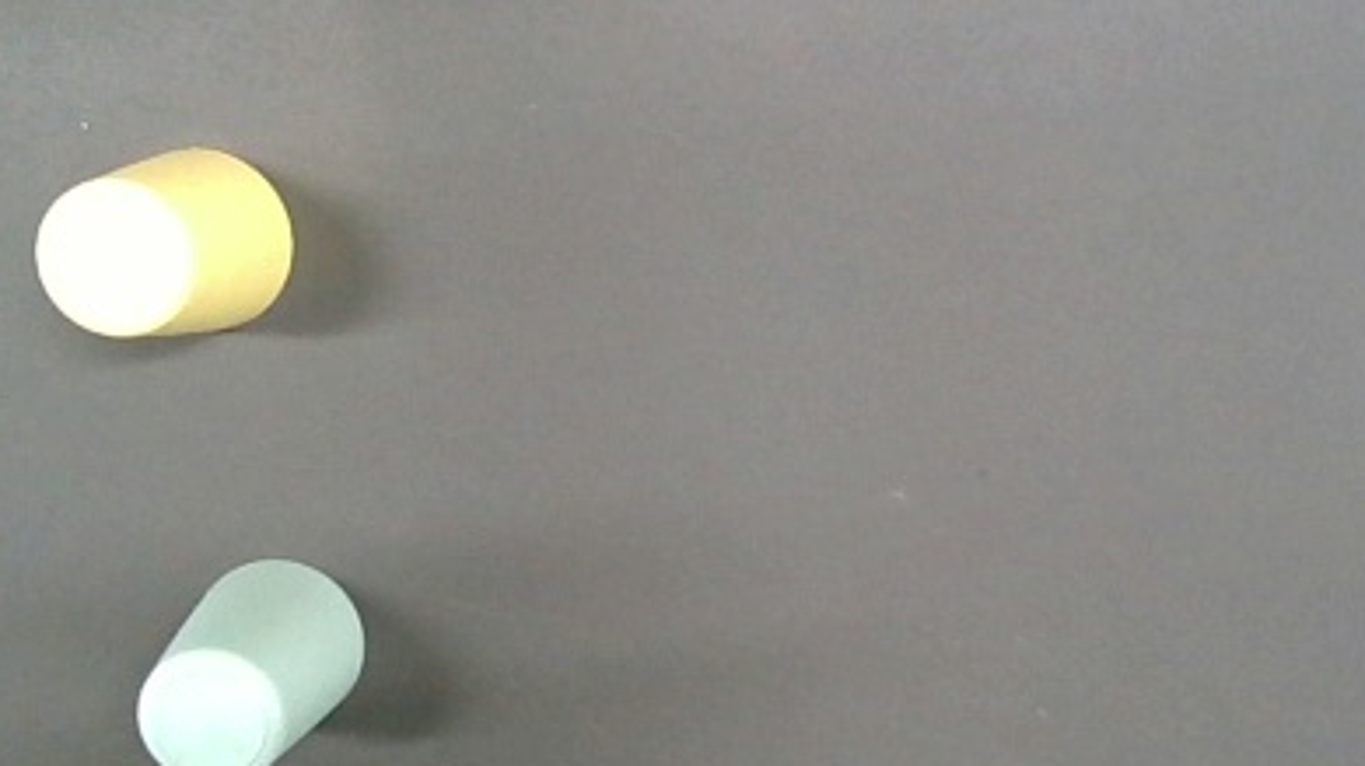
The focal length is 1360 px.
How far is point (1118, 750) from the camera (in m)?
0.62
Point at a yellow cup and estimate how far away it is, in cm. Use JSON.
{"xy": [173, 246], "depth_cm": 48.3}
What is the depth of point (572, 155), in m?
0.56
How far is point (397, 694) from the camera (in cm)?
60.2
